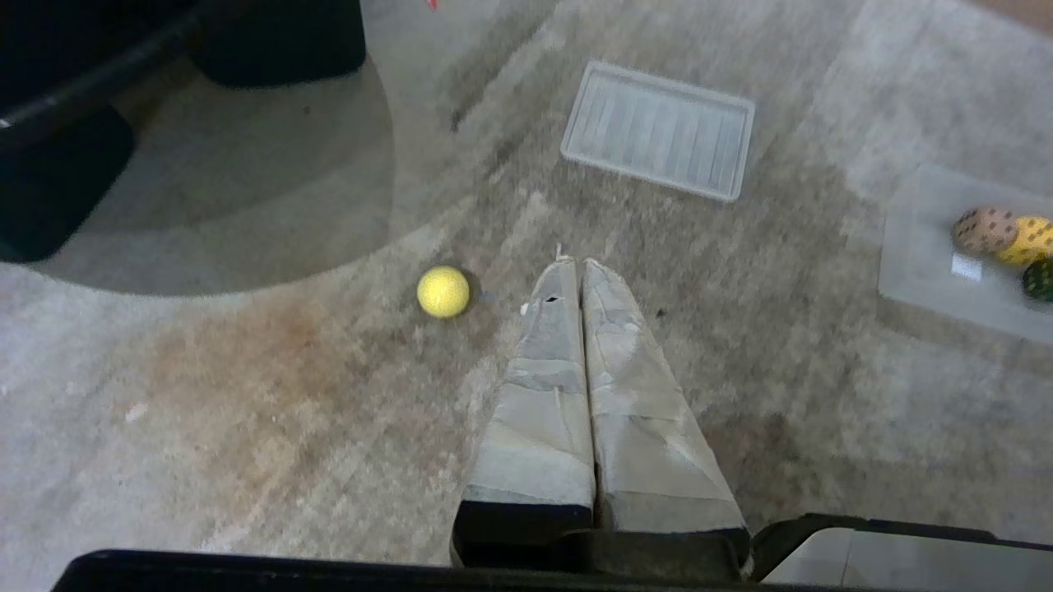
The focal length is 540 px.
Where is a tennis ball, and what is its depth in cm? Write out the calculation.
Location: (444, 290)
Endpoints: (417, 291), (469, 291)
Apparent span = 469 - 417 = 52 px
Actual span: about 6.6 cm
Distance from the camera = focal length * actual span / apparent span = 540 * 6.6 / 52 = 68.5 cm
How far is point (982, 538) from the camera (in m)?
0.42
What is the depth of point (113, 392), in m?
0.68
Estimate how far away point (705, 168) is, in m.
0.81
